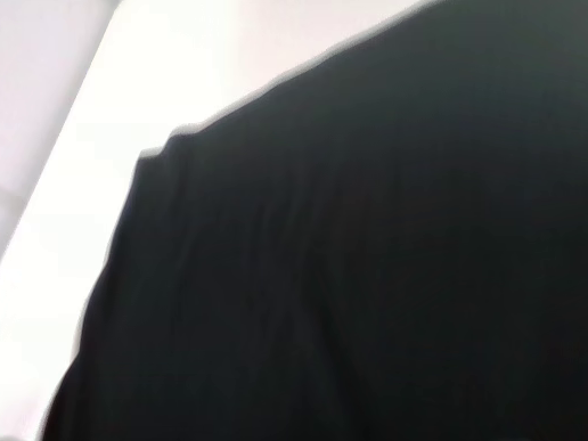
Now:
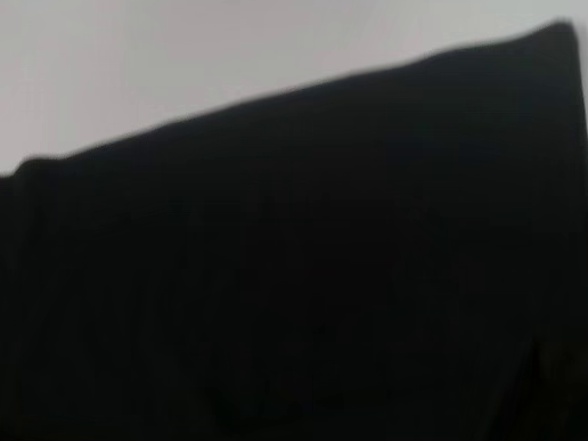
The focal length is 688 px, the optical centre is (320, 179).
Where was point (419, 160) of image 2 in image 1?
[482, 63]
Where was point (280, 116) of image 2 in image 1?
[365, 54]
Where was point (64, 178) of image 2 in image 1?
[200, 141]
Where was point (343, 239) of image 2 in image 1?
[417, 143]
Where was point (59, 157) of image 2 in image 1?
[196, 126]
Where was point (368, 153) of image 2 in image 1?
[438, 67]
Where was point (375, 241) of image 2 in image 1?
[443, 138]
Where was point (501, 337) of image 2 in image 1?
[549, 195]
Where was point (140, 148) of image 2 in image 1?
[256, 105]
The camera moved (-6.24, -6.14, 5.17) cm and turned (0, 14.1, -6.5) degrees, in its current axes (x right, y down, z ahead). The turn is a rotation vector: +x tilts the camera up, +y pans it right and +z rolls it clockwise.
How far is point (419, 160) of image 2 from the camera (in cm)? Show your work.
Same point in image 1: (482, 63)
Lens distortion: small
With the camera's turn undone = (482, 63) rotated by (0, -14.1, 6.5) degrees = (322, 75)
Shift in x = 322 - 419 = -97 px
Pixels from centre = 322 - 320 = 2 px
Depth = (focal length × move right - pixels from centre × move ahead) / shift = (688 × (-6.24) - 2 × 5.17) / (-97) = (-4293.12 - 10.34) / (-97) = -4303.46 / (-97) = 44.4 cm
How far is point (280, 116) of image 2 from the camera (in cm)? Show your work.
Same point in image 1: (365, 54)
Lens distortion: small
With the camera's turn undone = (365, 54) rotated by (0, -14.1, 6.5) degrees = (209, 49)
Shift in x = 209 - 280 = -71 px
Pixels from centre = 209 - 320 = -111 px
Depth = (focal length × move right - pixels from centre × move ahead) / shift = (688 × (-6.24) - (-111) × 5.17) / (-71) = (-4293.12 - (-573.87)) / (-71) = -3719.25 / (-71) = 52.4 cm
